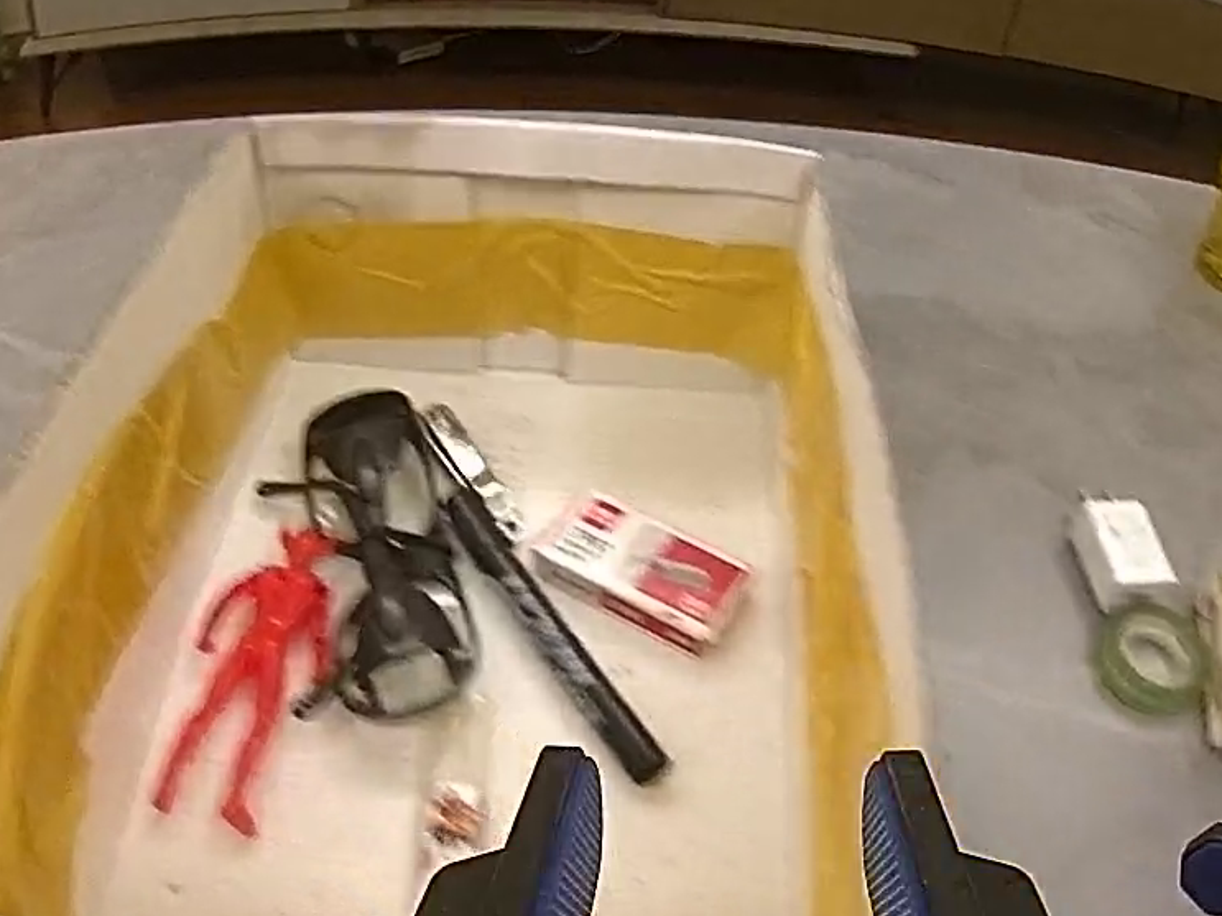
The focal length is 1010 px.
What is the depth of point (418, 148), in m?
0.35
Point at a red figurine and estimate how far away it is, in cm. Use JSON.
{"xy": [255, 660], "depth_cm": 31.3}
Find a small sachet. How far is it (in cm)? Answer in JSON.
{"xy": [456, 816], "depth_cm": 28.8}
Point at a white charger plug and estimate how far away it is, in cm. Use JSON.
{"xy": [1127, 541], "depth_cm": 39.2}
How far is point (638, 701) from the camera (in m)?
0.34
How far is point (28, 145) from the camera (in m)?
0.55
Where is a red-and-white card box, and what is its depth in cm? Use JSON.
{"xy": [642, 561], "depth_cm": 35.9}
